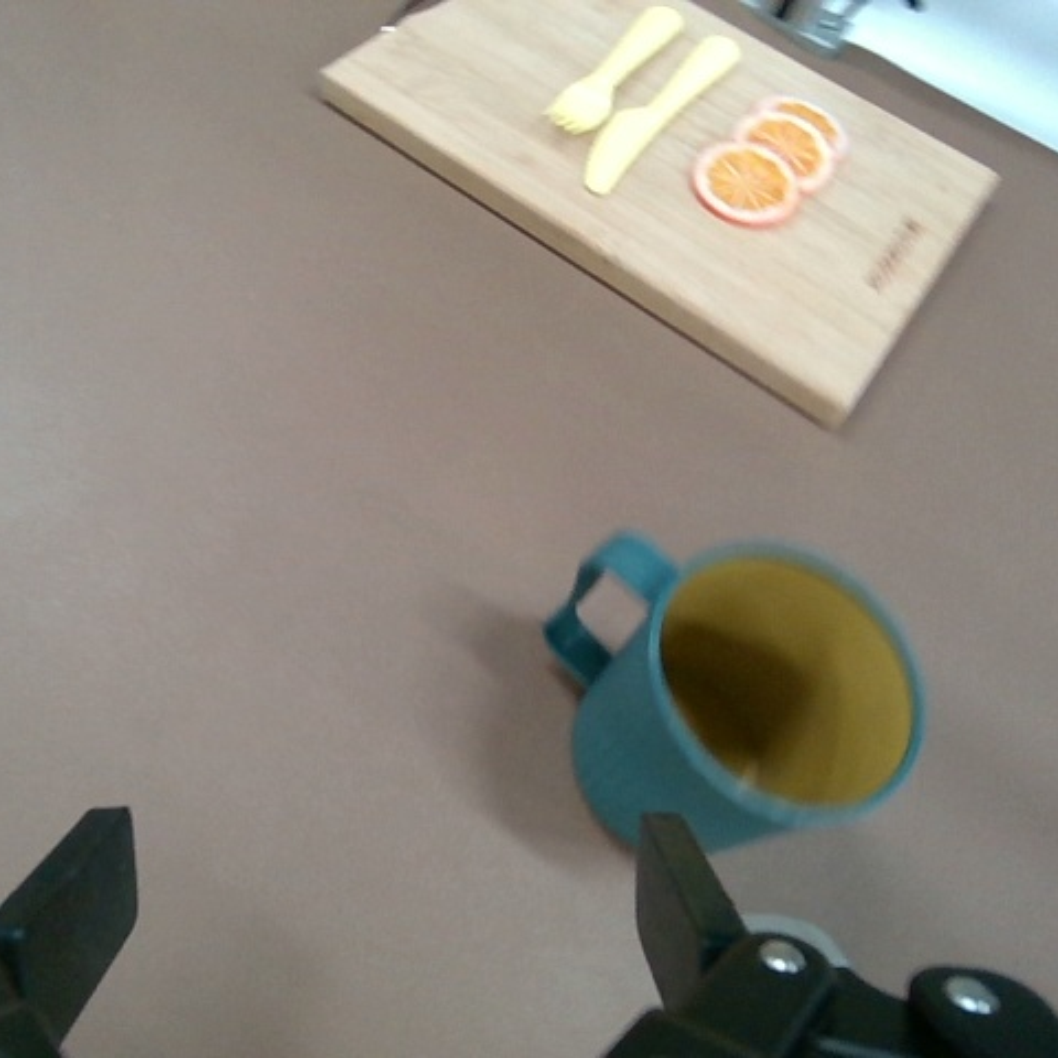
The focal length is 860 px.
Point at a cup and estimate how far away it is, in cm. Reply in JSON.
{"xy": [757, 710], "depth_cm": 31.7}
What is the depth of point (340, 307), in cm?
40.7
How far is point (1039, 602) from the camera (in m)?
0.387
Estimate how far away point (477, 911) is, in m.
0.291
